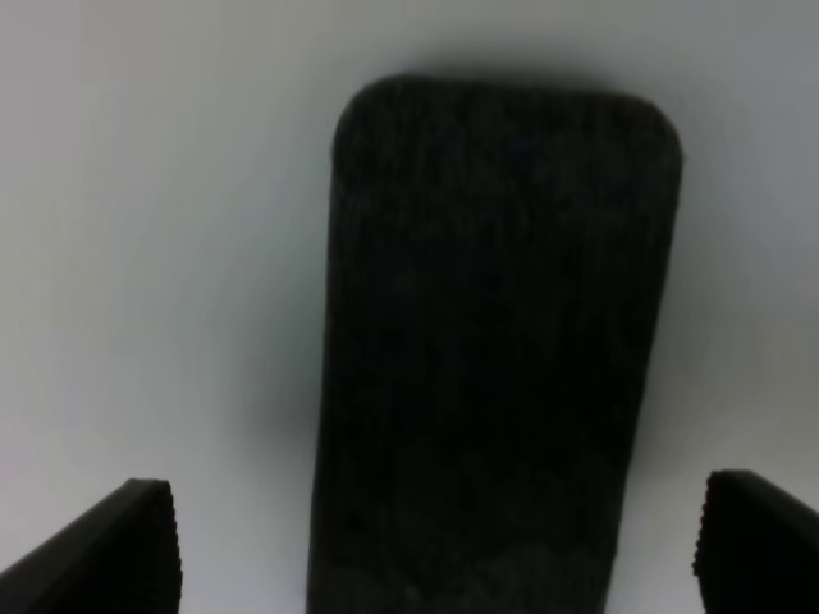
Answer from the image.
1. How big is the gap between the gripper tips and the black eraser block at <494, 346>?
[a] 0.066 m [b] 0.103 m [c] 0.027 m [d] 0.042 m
[c] 0.027 m
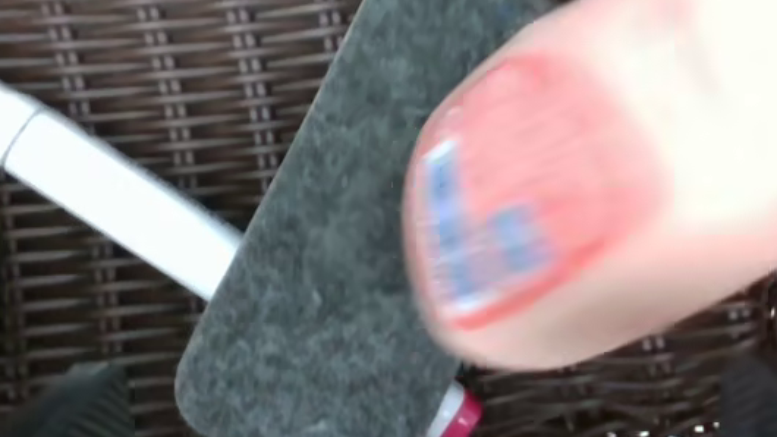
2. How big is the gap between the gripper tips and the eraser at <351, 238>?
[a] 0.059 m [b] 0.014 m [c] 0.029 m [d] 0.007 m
[a] 0.059 m
